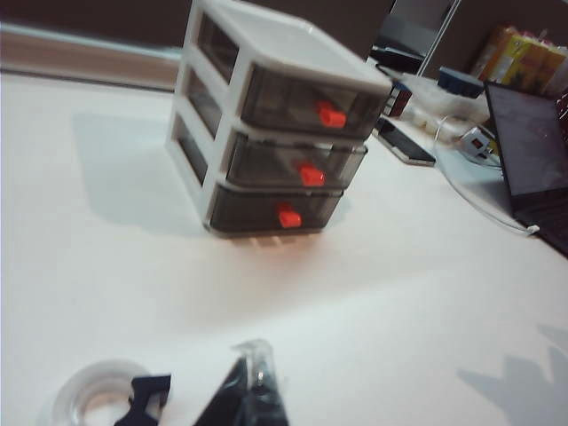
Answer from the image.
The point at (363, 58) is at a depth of 89.1 centimetres.
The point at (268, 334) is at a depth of 29.4 centimetres.
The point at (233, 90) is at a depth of 30.9 centimetres.
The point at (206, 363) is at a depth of 25.8 centimetres.
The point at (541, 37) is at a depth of 116.5 centimetres.
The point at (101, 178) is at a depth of 37.4 centimetres.
